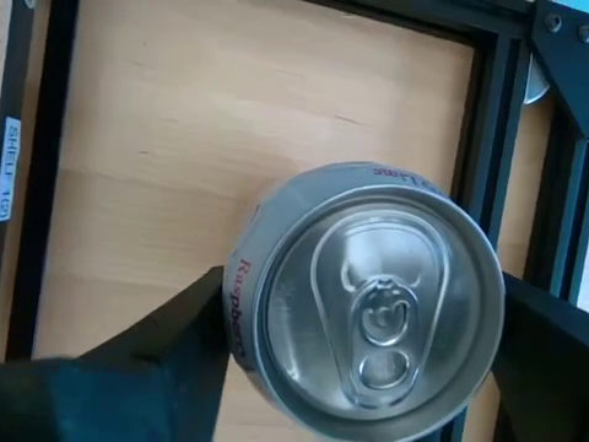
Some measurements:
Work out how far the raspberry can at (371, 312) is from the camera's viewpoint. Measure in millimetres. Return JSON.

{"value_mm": 82}

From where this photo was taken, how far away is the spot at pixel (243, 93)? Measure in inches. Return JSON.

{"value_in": 8}

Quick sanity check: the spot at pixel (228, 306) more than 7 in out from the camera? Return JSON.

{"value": false}

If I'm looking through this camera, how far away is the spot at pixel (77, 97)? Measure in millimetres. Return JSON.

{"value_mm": 183}

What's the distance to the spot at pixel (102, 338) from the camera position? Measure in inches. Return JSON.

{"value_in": 8}

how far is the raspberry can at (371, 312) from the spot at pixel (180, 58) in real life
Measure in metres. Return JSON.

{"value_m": 0.16}

